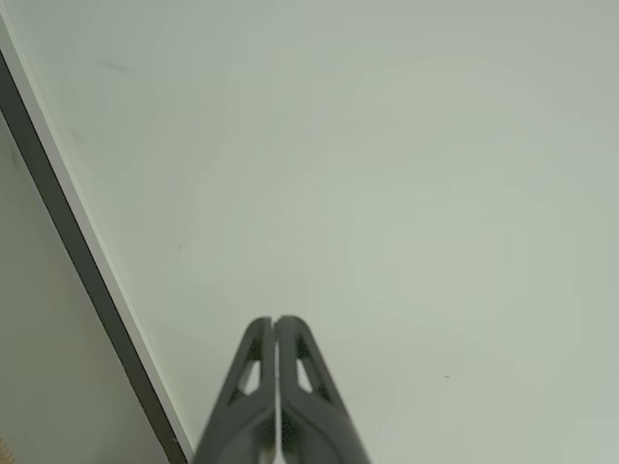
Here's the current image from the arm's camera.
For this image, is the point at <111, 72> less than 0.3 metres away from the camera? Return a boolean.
false
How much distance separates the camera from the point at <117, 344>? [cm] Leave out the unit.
84.2
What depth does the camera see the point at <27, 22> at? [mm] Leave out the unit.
647
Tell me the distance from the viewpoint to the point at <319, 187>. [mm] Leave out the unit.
722
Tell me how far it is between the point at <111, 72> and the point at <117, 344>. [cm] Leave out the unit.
47.2
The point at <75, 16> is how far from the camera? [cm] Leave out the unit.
64.3
